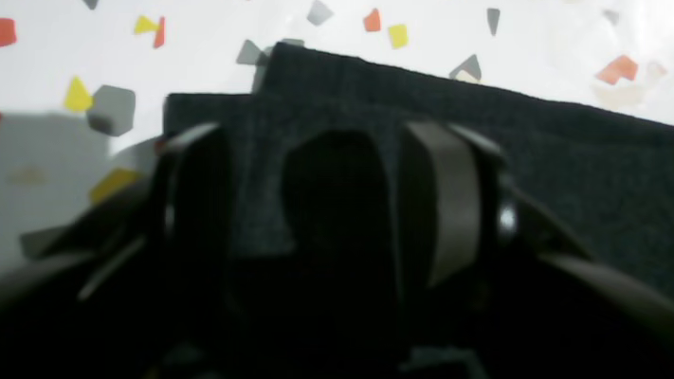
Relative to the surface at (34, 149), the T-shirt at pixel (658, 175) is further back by 0.8 in.
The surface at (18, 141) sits 5.1 in from the camera.
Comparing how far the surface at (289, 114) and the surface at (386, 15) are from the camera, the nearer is the surface at (289, 114).
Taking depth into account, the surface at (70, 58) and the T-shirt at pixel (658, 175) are 6.7 in apart.
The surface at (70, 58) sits 5.4 in from the camera.
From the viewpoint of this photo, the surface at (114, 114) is 5.4 in away.
